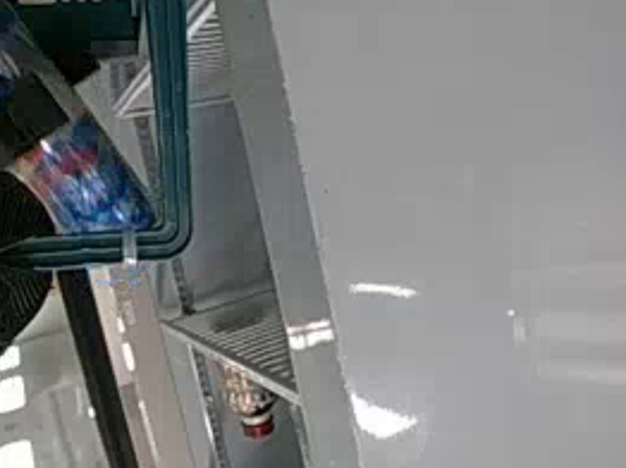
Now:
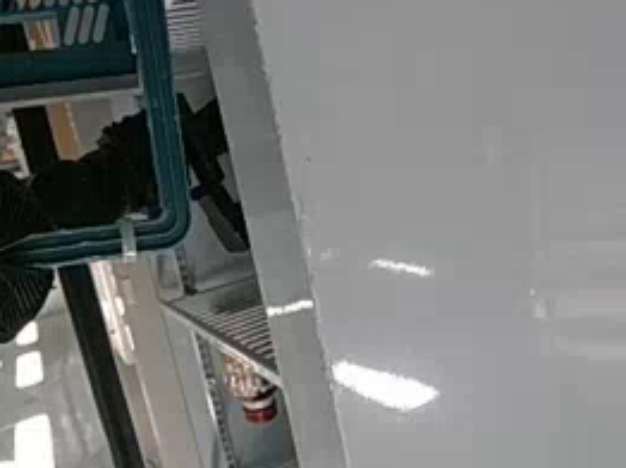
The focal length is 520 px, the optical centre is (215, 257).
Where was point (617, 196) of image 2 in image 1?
[588, 226]
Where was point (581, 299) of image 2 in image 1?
[560, 316]
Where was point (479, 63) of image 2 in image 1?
[468, 111]
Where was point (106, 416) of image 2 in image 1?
[106, 434]
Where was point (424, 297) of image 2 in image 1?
[424, 313]
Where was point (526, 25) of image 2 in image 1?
[508, 79]
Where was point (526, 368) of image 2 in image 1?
[514, 377]
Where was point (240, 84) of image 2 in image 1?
[265, 128]
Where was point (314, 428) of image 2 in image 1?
[328, 431]
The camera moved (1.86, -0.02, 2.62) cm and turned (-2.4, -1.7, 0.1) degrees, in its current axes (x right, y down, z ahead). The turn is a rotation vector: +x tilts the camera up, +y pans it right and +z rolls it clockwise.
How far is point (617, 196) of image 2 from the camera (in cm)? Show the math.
Same point in image 1: (588, 226)
Lens distortion: small
With the camera's turn undone = (588, 226) rotated by (2.4, 1.7, -0.1) degrees = (613, 202)
Parallax in y = 202 - 196 = 6 px, too small to triangulate
Depth by eye ≈ 22.8 cm
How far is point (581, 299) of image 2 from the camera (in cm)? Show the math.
Same point in image 1: (560, 316)
Lens distortion: small
With the camera's turn undone = (560, 316) rotated by (2.4, 1.7, -0.1) degrees = (581, 294)
Parallax in y = 294 - 299 = -5 px, too small to triangulate
Depth by eye ≈ 22.6 cm
